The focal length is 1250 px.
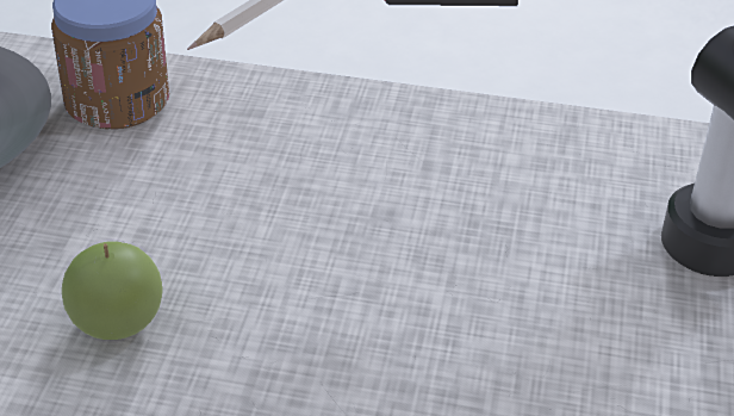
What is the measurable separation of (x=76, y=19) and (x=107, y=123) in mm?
90

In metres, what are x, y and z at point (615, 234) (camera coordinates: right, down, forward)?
(0.178, 0.019, 0.903)

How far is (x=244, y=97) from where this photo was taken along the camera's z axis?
3.352 feet

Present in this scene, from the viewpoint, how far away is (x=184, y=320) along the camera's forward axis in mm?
828

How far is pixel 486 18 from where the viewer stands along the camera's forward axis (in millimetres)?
2467

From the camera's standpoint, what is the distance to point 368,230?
900 millimetres

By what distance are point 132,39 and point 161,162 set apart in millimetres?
96

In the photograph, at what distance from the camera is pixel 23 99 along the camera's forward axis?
3.245 ft

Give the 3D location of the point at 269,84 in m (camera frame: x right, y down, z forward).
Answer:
(-0.081, -0.103, 1.037)

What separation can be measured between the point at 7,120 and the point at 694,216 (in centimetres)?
52.6

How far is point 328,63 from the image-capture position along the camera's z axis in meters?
2.337

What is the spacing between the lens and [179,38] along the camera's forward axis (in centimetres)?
239.3

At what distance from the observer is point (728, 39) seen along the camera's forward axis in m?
0.796

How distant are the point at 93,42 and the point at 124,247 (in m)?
0.207

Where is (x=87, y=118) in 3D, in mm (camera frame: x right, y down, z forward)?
(-220, -70, 975)

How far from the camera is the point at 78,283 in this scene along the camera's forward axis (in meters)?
0.779
